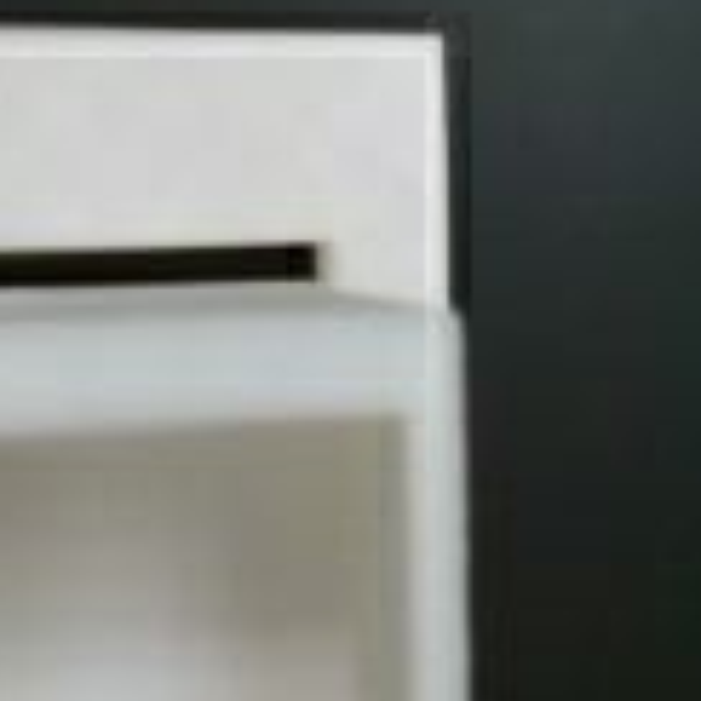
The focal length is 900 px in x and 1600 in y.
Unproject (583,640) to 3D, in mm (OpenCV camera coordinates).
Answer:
(51, 36, 197)

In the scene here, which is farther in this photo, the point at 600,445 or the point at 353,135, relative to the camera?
the point at 600,445

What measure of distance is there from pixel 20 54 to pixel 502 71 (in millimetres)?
97

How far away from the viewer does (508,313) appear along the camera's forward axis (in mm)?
193

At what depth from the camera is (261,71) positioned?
15.4 centimetres

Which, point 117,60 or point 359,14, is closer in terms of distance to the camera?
point 117,60

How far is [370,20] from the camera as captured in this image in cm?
18.7

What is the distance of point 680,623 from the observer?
0.201 meters

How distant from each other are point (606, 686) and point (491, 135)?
0.072 meters

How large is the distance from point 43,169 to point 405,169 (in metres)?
0.061

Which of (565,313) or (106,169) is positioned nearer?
(106,169)

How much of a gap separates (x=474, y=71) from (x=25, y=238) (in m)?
0.092

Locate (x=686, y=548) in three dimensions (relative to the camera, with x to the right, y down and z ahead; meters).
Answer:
(0.074, 0.025, 0.201)

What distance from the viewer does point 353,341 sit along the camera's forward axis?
0.065m

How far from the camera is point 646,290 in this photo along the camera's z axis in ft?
0.650

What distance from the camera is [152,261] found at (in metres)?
0.153

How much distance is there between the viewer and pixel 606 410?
0.647ft

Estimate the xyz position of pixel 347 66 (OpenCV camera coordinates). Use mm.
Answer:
(-1, -28, 157)

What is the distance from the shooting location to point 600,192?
0.643 ft

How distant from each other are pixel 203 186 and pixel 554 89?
0.265 feet
